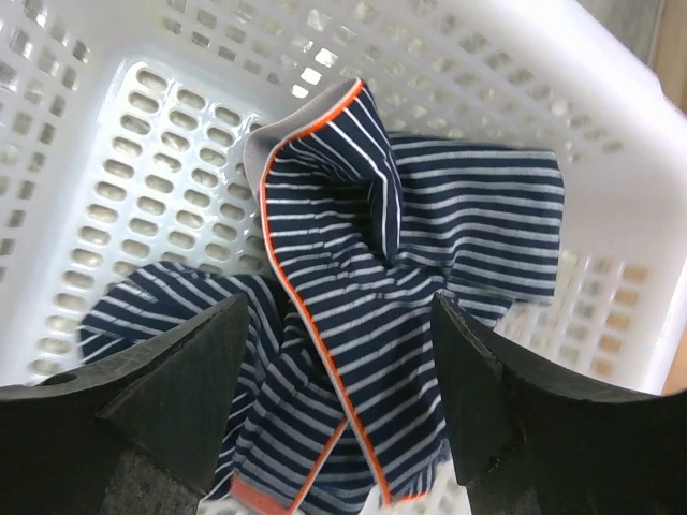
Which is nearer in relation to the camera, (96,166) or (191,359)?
(191,359)

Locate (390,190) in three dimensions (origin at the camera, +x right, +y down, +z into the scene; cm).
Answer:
(1.4, -2.4, 15.4)

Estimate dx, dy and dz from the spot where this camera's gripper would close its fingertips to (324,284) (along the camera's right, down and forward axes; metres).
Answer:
(-0.005, -0.008, 0.005)

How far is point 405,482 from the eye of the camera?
5.70 inches

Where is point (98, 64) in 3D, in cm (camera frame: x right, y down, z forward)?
(-9.5, -7.1, 15.6)

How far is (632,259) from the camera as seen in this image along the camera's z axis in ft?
0.577

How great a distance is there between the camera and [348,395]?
0.144 m

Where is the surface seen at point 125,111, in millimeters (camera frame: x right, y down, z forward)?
(-90, -57, 165)

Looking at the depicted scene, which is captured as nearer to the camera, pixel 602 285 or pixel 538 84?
pixel 538 84

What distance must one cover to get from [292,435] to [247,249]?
0.269ft

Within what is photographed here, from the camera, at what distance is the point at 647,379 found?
0.165 meters

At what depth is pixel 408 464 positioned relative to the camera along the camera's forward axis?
14.5 centimetres

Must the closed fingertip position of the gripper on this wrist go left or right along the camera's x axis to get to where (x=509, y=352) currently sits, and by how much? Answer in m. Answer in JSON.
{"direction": "right", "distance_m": 0.040}

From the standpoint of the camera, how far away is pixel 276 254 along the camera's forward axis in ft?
0.502

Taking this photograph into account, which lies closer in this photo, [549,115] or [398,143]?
[549,115]

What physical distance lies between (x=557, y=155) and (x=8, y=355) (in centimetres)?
22.7

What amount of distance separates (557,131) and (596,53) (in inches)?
1.30

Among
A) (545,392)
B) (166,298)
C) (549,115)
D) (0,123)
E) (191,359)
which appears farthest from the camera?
(166,298)

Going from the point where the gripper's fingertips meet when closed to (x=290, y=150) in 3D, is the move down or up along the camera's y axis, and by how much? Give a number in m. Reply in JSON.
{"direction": "up", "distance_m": 0.055}

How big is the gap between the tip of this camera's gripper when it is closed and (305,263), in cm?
2.1

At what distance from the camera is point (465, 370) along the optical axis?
100mm

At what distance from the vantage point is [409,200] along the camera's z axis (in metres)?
0.177

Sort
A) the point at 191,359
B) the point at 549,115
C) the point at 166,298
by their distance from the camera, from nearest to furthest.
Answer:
the point at 191,359
the point at 549,115
the point at 166,298

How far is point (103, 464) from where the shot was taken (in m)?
0.065

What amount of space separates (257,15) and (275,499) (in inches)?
6.97

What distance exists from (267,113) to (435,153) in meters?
0.074
